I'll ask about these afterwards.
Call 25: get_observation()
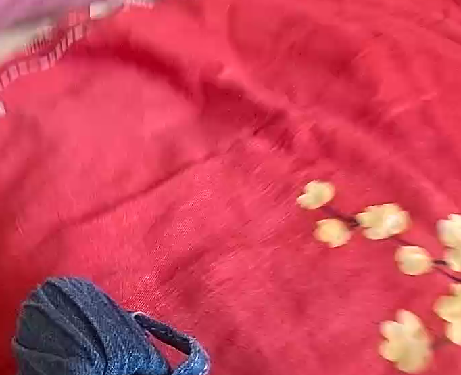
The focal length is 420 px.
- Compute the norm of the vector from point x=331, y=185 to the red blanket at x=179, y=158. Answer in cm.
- 7.7 cm
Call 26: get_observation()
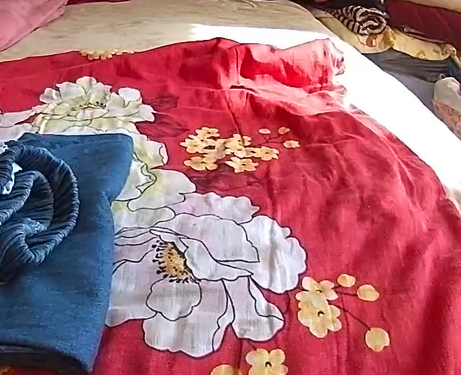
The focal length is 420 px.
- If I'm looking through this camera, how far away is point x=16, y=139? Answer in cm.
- 38.3 cm
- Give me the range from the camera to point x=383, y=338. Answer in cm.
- 21.8 cm
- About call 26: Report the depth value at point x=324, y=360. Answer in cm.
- 20.5 cm
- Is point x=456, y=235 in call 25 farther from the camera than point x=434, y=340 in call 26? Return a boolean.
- False
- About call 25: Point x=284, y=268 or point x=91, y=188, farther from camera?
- Point x=91, y=188
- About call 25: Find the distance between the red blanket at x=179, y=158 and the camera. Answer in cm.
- 21.2 cm
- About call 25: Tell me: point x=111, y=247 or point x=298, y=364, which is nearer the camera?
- Point x=298, y=364
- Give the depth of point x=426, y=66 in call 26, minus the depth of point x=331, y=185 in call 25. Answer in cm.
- 136.0 cm
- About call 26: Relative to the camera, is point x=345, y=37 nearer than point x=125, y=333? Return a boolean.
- False
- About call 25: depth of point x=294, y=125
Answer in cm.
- 21.7 cm
